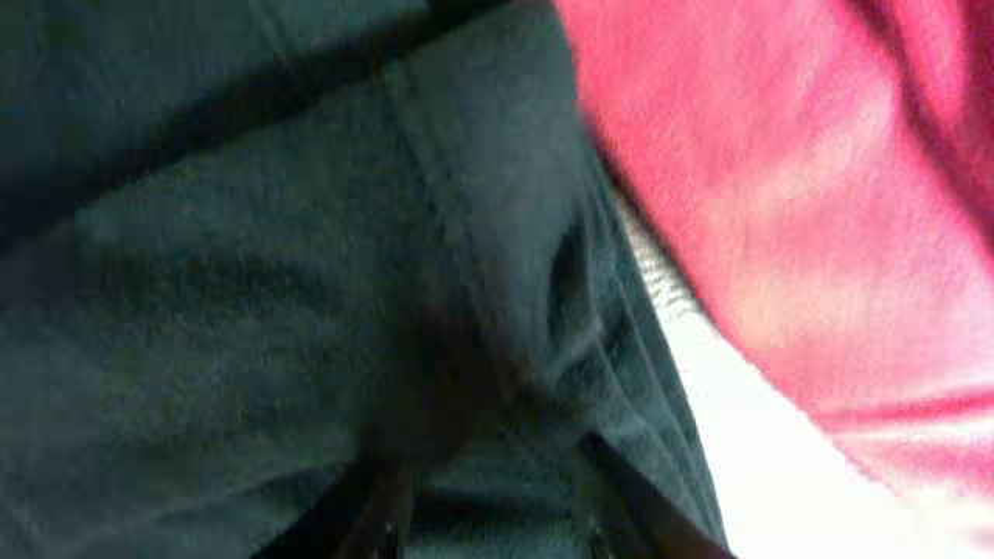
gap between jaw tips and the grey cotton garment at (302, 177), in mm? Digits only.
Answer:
61
